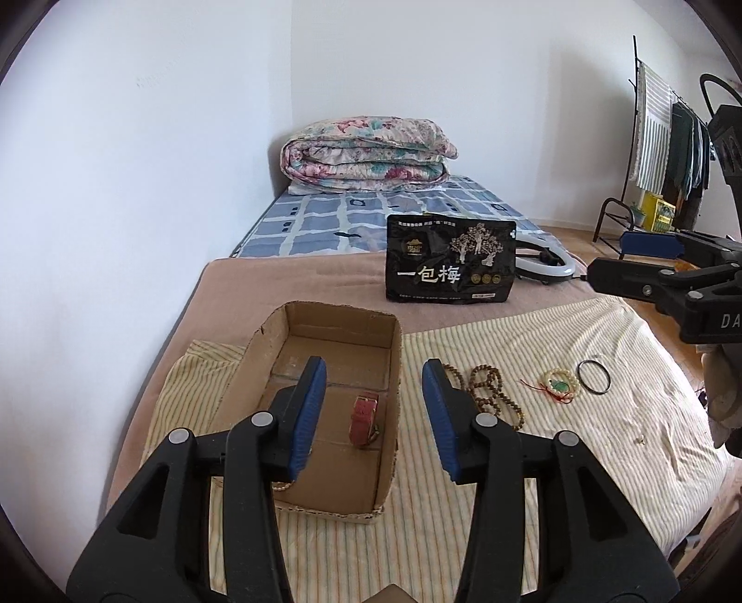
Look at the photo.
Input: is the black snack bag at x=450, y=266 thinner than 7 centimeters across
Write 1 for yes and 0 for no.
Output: 0
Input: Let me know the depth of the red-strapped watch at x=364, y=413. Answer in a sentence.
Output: Relative to the camera, the red-strapped watch at x=364, y=413 sits at a depth of 26 centimeters.
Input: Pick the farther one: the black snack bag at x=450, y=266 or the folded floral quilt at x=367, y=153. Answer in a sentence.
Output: Of the black snack bag at x=450, y=266 and the folded floral quilt at x=367, y=153, the camera is farther from the folded floral quilt.
